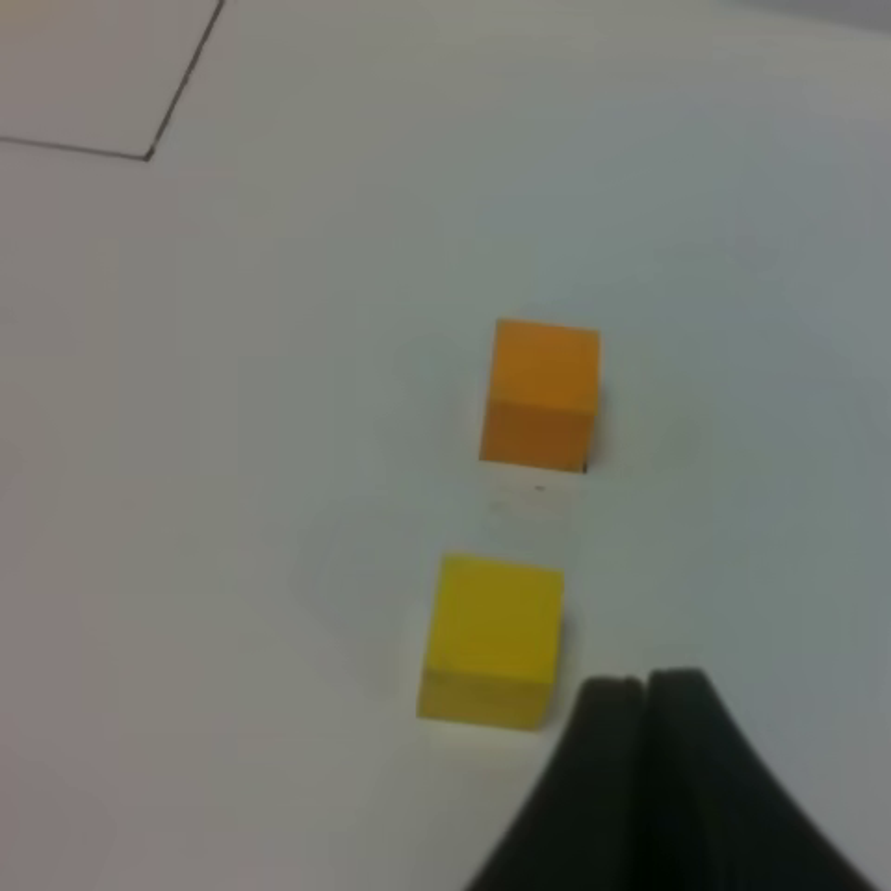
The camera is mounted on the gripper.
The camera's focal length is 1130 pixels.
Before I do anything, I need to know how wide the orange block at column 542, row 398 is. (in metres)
Approximately 0.041 metres.
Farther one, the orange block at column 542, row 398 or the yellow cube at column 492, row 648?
the orange block
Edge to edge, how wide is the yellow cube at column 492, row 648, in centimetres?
4.1 centimetres
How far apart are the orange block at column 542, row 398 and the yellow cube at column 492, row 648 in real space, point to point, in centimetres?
I get 10.2 centimetres.
